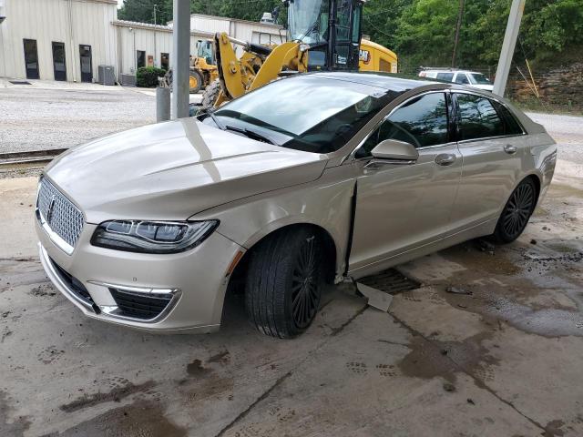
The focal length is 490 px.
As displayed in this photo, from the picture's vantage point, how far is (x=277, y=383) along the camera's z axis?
2680 mm

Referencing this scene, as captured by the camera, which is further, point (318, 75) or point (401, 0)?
point (401, 0)

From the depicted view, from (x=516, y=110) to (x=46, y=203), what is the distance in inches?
166

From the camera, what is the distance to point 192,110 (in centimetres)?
973

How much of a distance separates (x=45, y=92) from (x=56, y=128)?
36.8 feet

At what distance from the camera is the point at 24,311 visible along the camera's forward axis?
313 cm

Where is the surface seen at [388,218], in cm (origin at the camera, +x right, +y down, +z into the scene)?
(67, 0, 338)

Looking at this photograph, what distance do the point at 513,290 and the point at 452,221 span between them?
77cm

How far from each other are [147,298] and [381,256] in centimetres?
171

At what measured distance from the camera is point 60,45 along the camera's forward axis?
1093 inches

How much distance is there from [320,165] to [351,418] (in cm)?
141

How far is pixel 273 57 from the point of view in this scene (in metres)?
9.90

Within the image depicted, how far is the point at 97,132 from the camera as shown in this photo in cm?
967

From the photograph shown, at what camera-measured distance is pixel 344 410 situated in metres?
2.52

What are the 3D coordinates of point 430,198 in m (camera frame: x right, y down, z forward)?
(1.03, -0.15, 3.66)

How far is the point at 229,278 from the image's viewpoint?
256 centimetres

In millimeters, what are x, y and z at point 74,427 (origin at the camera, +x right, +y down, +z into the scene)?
(-1007, 969, 2283)

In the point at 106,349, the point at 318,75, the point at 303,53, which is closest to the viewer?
the point at 106,349

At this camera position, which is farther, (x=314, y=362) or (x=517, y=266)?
(x=517, y=266)

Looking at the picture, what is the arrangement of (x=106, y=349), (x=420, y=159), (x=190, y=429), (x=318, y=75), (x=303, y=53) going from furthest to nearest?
1. (x=303, y=53)
2. (x=318, y=75)
3. (x=420, y=159)
4. (x=106, y=349)
5. (x=190, y=429)

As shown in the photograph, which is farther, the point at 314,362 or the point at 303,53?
the point at 303,53

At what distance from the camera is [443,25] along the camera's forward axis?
34.7 meters

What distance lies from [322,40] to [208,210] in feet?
30.7
